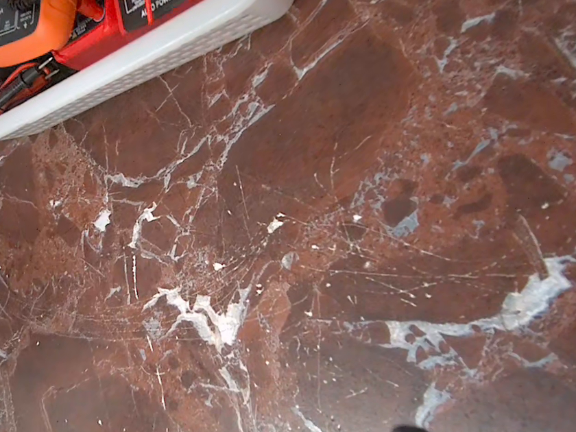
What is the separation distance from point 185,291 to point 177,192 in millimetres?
68

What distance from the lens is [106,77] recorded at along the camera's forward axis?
22.9cm

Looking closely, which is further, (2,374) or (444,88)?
(2,374)

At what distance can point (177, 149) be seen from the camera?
13.28 inches

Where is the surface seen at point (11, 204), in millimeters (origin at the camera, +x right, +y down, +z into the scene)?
(-283, -9, 422)

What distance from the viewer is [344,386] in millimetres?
295

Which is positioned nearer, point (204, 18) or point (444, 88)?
point (204, 18)

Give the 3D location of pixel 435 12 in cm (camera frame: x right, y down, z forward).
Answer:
(7.4, -10.2, 27.0)

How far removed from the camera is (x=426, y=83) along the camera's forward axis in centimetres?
27.3

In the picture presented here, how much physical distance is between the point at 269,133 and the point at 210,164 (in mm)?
48

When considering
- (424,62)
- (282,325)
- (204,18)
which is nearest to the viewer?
(204,18)

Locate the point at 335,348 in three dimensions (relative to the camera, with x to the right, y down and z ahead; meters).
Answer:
(0.023, 0.072, 0.296)

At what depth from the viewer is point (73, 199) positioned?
1.260 ft

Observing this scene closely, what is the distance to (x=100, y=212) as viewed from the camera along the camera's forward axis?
1.219 feet

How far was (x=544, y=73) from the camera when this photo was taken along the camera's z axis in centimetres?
25.5

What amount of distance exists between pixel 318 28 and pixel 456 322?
0.172 meters

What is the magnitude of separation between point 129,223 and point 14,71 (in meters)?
0.147

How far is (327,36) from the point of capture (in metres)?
0.292

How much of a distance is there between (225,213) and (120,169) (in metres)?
0.107

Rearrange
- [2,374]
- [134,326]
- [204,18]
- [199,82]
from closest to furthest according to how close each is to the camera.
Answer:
1. [204,18]
2. [199,82]
3. [134,326]
4. [2,374]

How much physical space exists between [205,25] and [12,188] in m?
0.333

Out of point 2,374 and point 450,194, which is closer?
point 450,194

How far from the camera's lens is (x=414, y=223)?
0.278 metres
